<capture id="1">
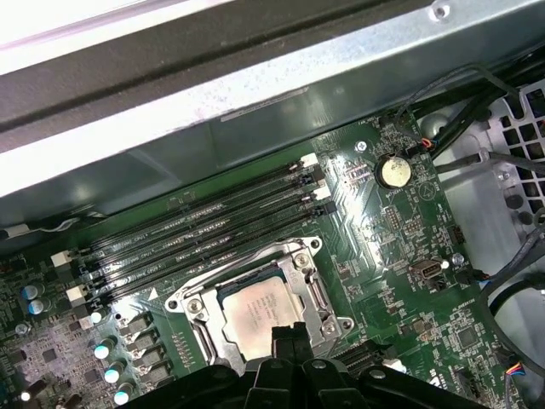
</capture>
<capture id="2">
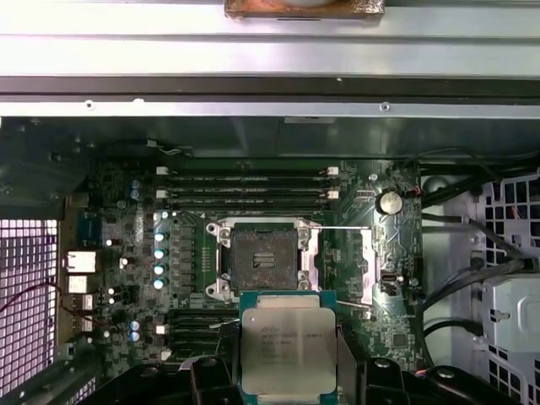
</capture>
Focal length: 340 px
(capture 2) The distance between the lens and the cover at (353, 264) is 30.0 cm.
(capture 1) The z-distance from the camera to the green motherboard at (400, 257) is 22.2 cm.
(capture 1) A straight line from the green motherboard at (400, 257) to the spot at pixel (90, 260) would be 19.1 cm long.
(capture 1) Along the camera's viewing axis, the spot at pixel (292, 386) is 9.6 cm out.
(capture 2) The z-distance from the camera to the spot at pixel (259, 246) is 29.8 cm.
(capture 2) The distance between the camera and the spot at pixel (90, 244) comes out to 29.3 cm.
